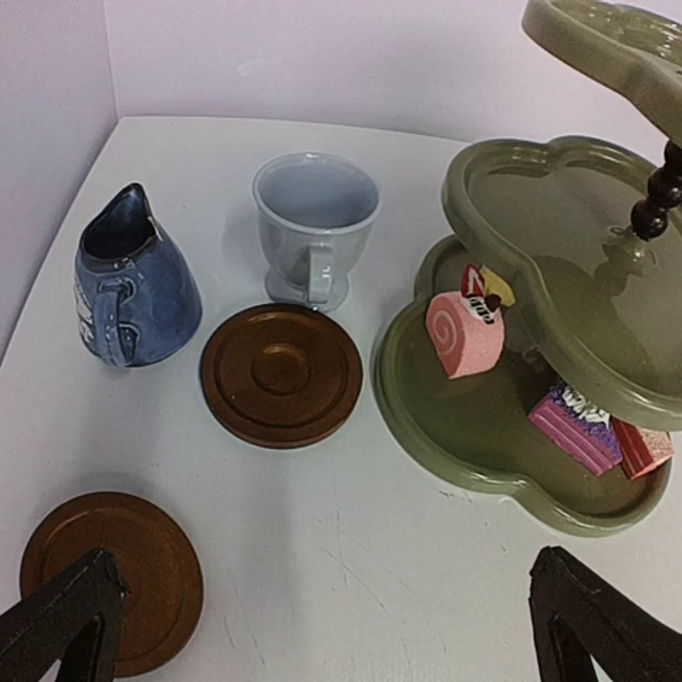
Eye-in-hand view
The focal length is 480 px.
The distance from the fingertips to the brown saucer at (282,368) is 9 in.
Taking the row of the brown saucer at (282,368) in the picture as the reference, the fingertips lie below it.
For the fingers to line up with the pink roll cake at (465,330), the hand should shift 3 in right.
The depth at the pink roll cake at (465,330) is 12 in.
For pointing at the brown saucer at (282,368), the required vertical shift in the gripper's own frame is down.
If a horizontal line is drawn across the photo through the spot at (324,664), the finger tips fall above it.
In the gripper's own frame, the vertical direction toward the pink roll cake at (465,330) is down.
